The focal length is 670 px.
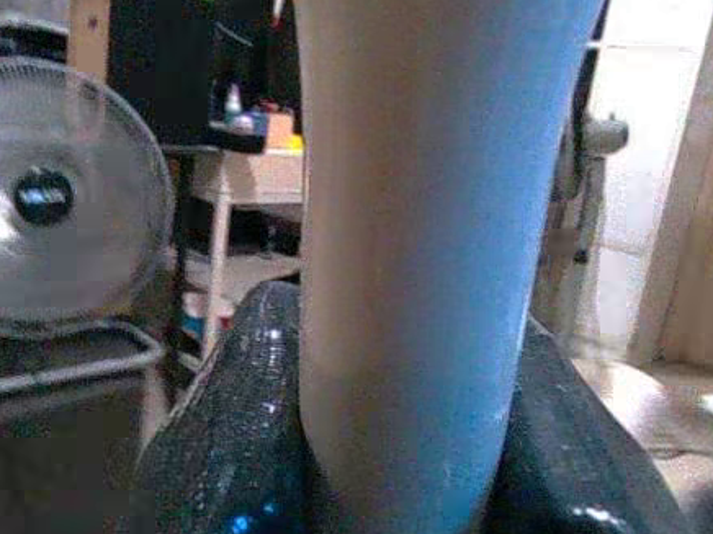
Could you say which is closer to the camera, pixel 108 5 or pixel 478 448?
pixel 478 448

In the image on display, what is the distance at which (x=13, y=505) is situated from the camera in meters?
0.92

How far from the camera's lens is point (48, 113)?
3.141ft

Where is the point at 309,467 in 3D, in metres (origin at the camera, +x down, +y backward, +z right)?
(0.019, -0.064, -0.005)

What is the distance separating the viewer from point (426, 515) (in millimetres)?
61

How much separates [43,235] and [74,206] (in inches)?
2.59

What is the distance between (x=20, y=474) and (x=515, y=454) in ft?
3.37

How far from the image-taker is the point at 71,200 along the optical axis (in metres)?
0.99

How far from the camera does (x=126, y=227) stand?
3.417 ft

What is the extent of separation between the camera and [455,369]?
5.5 cm

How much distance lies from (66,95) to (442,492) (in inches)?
40.70

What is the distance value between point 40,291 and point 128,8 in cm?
44.6

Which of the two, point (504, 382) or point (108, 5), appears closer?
point (504, 382)

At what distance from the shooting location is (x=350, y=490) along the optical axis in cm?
6.1

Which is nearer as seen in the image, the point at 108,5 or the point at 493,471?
the point at 493,471

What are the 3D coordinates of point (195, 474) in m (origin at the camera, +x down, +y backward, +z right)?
(0.018, -0.057, -0.014)

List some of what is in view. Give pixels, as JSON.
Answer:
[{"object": "broom", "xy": [419, 173]}]

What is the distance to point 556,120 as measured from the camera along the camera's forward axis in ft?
0.18
